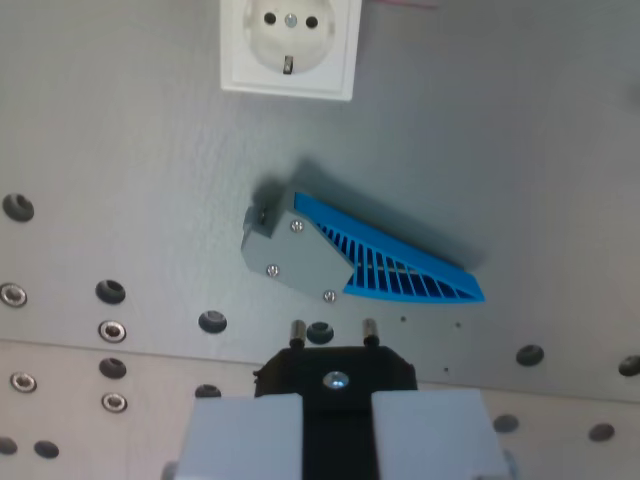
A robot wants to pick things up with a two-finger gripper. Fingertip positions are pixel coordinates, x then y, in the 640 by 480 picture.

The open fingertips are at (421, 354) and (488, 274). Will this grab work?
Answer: No

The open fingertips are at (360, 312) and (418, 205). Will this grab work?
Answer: Yes

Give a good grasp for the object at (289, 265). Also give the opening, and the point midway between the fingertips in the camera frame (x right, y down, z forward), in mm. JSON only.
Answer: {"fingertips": [[346, 177], [357, 303]], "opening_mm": 82, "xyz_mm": [17, -5, 352]}

